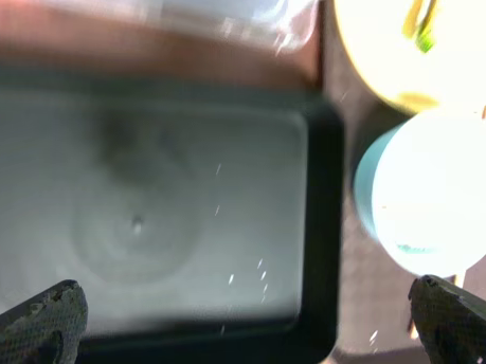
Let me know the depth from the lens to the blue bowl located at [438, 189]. Around 10.9 inches.
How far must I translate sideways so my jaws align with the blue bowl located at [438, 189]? For the blue bowl located at [438, 189]: 6.2 inches to the right.
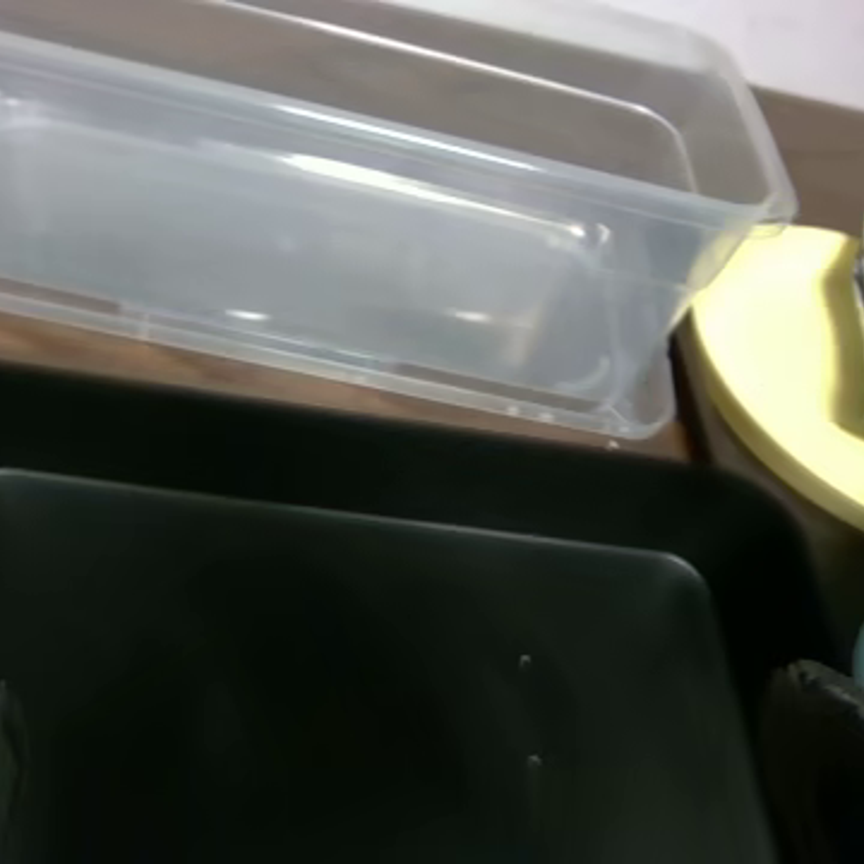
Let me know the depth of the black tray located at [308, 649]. Around 8.9 inches.
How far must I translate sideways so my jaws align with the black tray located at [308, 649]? For the black tray located at [308, 649]: 0.8 inches to the left.
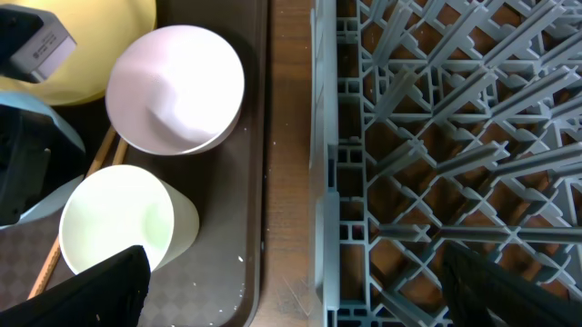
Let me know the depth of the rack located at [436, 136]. Around 10.8 inches.
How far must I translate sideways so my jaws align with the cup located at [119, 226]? For the cup located at [119, 226]: 5.1 inches to the left.
